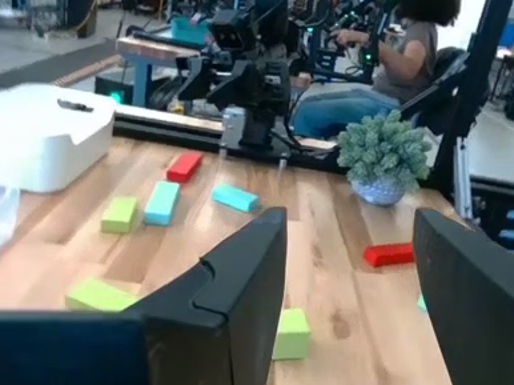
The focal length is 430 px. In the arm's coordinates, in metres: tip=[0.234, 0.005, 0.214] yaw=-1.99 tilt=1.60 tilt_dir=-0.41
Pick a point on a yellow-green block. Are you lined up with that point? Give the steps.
Yellow-green block: at (293, 329)
Going straight down, the gripper lands: below the image
Error right in the image ≈ 0.010 m
Error up in the image ≈ 0.197 m
Image right, in the arm's axes = (cos(yaw), sin(yaw)) = (cos(-1.99), sin(-1.99)) = (-0.407, -0.913)
Image up, in the arm's axes = (-sin(yaw), cos(yaw)) = (0.913, -0.407)
Move = error right × image right + error up × image up = 0.010 × (-0.407, -0.913) + 0.197 × (0.913, -0.407) = (0.176, -0.089) m
New position = tip + move = (0.234, 0.005) + (0.176, -0.089) = (0.410, -0.084) m
Length of the move = √(0.176² + (-0.089)²) = 0.197 m
Lined up (within 0.02 m)? 0.197 ≥ 0.02, so no
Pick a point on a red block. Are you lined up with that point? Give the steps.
Red block: at (390, 255)
Going straight down, the gripper lands: below the image
Error right in the image ≈ 0.124 m
Error up in the image ≈ 0.374 m
Image right, in the arm's axes = (cos(yaw), sin(yaw)) = (cos(-1.99), sin(-1.99)) = (-0.407, -0.913)
Image up, in the arm's axes = (-sin(yaw), cos(yaw)) = (0.913, -0.407)
Move = error right × image right + error up × image up = 0.124 × (-0.407, -0.913) + 0.374 × (0.913, -0.407) = (0.291, -0.265) m
New position = tip + move = (0.234, 0.005) + (0.291, -0.265) = (0.525, -0.260) m
Length of the move = √(0.291² + (-0.265)²) = 0.394 m
Lined up (within 0.02 m)? 0.394 ≥ 0.02, so no
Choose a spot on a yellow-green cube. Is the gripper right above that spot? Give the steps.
Yellow-green cube: at (119, 216)
Going straight down, the gripper lands: below the image
Error right in the image ≈ -0.198 m
Error up in the image ≈ 0.340 m
Image right, in the arm's axes = (cos(yaw), sin(yaw)) = (cos(-1.99), sin(-1.99)) = (-0.407, -0.913)
Image up, in the arm's axes = (-sin(yaw), cos(yaw)) = (0.913, -0.407)
Move = error right × image right + error up × image up = -0.198 × (-0.407, -0.913) + 0.340 × (0.913, -0.407) = (0.391, 0.042) m
New position = tip + move = (0.234, 0.005) + (0.391, 0.042) = (0.625, 0.047) m
Length of the move = √(0.391² + 0.042²) = 0.393 m
Lined up (within 0.02 m)? 0.393 ≥ 0.02, so no
